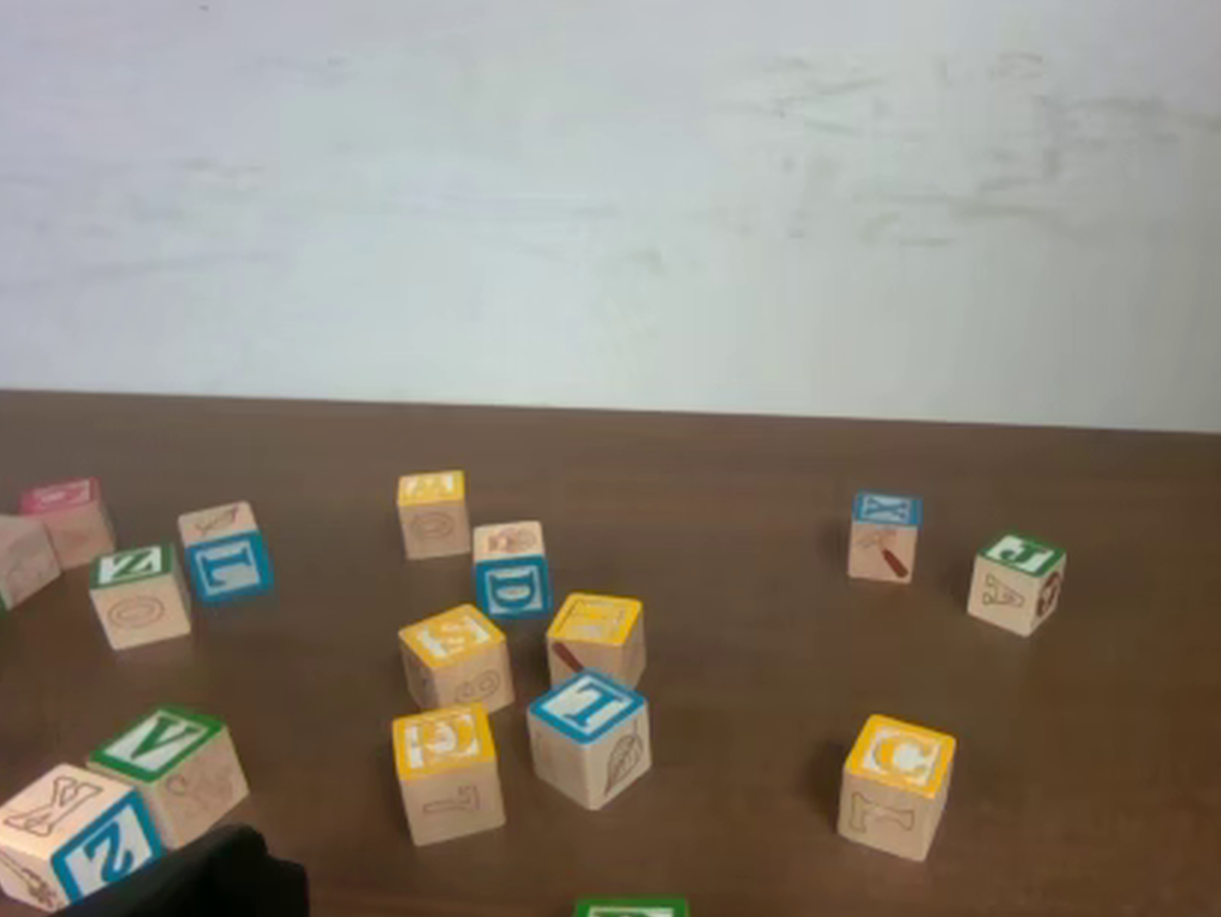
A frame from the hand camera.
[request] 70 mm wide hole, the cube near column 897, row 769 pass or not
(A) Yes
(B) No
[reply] A
